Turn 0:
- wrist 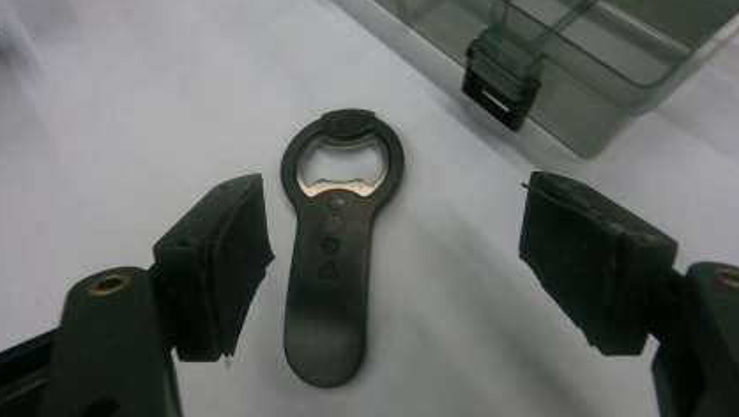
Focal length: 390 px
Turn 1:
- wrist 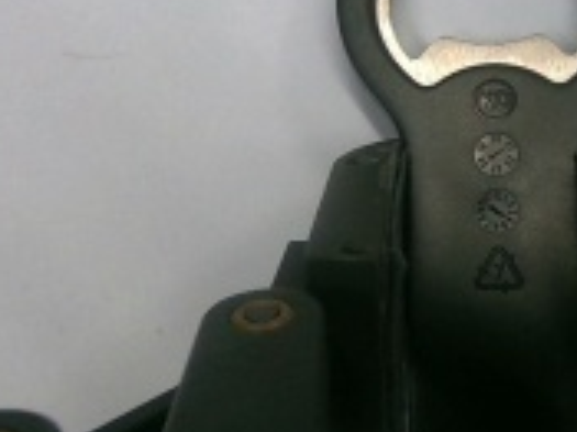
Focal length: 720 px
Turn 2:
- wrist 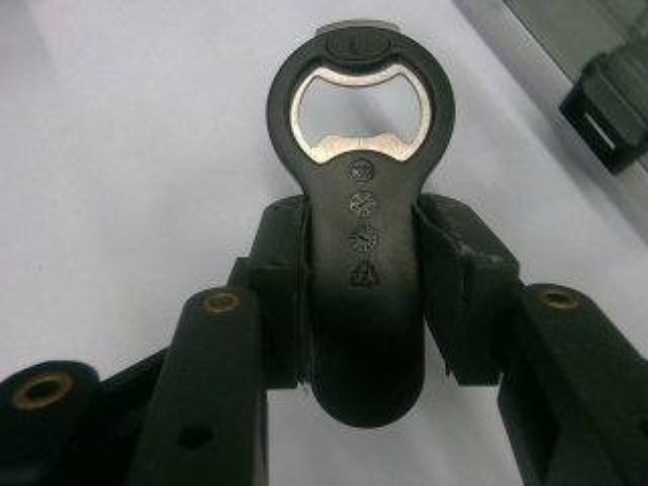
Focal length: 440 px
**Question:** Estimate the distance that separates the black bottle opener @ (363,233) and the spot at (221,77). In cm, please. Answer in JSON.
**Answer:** {"result_cm": 10.5}

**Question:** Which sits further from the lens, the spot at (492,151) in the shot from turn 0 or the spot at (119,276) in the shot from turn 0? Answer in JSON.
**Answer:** {"result": "spot at (492,151) in the shot from turn 0"}

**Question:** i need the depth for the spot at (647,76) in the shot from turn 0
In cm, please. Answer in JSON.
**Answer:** {"result_cm": 14.6}

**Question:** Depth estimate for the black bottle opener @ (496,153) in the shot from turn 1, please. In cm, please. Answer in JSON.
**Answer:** {"result_cm": 8.9}

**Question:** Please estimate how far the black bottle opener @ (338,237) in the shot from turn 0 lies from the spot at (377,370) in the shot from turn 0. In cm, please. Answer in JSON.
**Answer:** {"result_cm": 4.4}

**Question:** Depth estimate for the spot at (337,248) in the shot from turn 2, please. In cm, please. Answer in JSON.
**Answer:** {"result_cm": 9.1}

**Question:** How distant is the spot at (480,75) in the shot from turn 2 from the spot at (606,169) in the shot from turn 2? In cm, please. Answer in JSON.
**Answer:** {"result_cm": 5.0}

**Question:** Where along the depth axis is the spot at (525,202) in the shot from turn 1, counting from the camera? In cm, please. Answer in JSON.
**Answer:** {"result_cm": 8.7}

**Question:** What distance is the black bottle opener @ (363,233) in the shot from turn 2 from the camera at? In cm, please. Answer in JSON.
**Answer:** {"result_cm": 9.1}

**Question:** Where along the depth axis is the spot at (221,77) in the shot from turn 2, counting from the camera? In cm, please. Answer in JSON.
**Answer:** {"result_cm": 16.4}

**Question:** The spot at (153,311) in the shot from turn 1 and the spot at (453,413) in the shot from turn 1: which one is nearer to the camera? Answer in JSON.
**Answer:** {"result": "spot at (453,413) in the shot from turn 1"}

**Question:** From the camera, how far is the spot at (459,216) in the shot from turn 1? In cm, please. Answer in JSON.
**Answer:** {"result_cm": 8.8}

